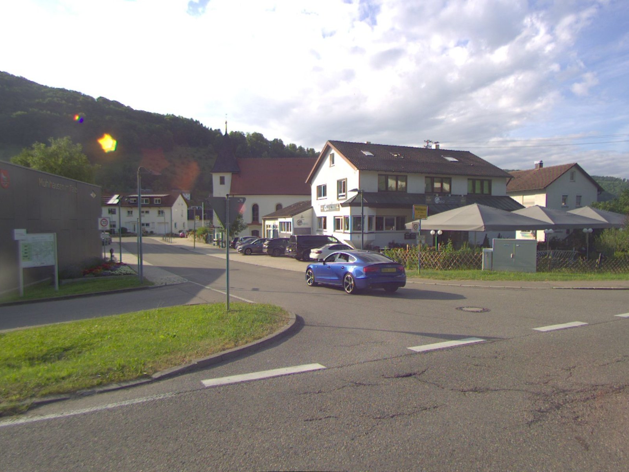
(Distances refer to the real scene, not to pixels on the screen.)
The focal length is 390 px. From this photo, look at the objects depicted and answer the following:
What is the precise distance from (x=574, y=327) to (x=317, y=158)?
33064 mm

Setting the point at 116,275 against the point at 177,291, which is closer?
the point at 177,291

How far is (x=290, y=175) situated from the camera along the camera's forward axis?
65593 millimetres

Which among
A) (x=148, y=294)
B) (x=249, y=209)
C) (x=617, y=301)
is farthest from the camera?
(x=249, y=209)

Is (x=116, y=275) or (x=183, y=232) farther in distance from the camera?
(x=183, y=232)

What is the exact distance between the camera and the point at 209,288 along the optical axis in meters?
13.6

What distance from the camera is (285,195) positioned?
63889 mm

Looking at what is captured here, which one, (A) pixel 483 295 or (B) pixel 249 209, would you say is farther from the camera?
(B) pixel 249 209

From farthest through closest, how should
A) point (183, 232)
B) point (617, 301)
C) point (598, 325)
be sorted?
point (183, 232)
point (617, 301)
point (598, 325)

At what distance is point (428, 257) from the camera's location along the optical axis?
71.4 feet

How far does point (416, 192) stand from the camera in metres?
33.5

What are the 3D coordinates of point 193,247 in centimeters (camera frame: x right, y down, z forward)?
(-1390, 128, 4406)

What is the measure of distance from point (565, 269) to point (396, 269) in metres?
10.4

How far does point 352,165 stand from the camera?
31.3m

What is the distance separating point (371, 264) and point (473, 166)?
2945 centimetres

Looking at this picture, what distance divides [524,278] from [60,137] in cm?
6002

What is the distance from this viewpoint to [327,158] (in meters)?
36.7

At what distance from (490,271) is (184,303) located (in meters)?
13.2

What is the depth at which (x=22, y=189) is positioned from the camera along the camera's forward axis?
62.3ft

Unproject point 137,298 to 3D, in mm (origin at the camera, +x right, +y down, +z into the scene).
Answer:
(-5838, 1983, 12551)

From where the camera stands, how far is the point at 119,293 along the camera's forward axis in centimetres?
1401

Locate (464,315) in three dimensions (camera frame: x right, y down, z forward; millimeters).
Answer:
(3130, 1598, 8177)

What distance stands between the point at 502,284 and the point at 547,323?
24.9 ft
